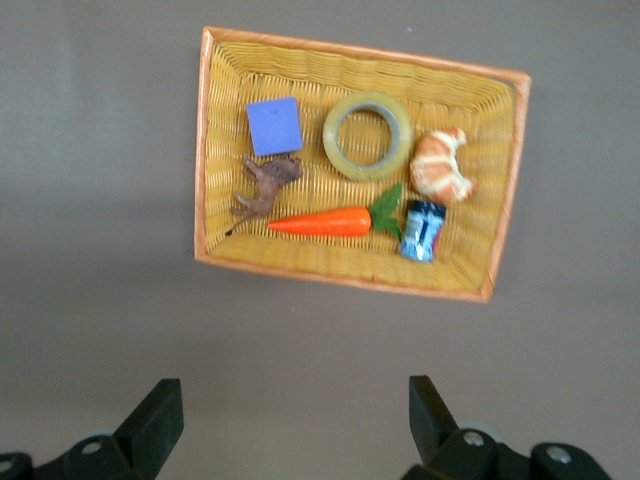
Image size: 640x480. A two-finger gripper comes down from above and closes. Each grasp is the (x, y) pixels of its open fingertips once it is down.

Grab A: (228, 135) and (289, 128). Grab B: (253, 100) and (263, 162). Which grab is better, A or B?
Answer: B

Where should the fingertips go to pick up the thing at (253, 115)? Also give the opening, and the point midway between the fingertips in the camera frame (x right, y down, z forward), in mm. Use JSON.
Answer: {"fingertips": [[246, 134], [308, 124]], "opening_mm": 81, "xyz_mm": [-58, -145, 498]}

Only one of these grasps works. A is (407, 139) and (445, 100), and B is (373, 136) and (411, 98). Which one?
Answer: B

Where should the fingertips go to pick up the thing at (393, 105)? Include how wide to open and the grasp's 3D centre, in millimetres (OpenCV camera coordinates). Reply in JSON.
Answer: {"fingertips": [[376, 153], [395, 177]], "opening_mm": 42, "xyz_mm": [88, -104, 530]}

